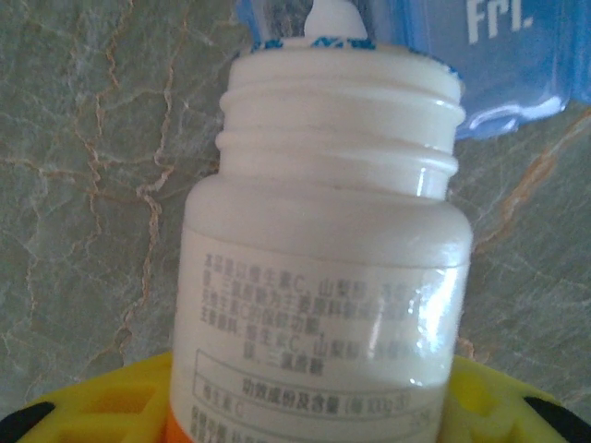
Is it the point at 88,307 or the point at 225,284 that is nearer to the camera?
the point at 225,284

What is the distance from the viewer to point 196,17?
3.33 inches

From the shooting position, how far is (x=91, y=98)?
94 mm

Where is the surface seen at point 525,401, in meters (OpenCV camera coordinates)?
(0.041, 0.031, 0.063)

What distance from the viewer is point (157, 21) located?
0.09 metres

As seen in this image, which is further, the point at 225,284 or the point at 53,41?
the point at 53,41

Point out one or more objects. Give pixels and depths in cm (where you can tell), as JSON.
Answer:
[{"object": "white pill", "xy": [337, 13]}, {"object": "uncapped white bottle", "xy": [322, 277], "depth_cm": 4.9}]

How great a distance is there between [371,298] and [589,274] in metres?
0.10

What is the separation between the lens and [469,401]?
2.68 inches

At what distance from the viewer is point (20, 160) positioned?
0.10 metres

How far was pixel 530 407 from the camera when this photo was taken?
61 millimetres

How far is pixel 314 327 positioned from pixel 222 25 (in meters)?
0.07

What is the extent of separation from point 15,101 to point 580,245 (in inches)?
6.45

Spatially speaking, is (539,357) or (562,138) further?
(539,357)

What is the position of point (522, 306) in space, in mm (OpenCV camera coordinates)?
(75, 28, 117)

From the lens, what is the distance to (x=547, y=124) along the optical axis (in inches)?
3.61

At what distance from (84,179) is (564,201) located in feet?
0.45

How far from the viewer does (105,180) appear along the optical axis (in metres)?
0.10
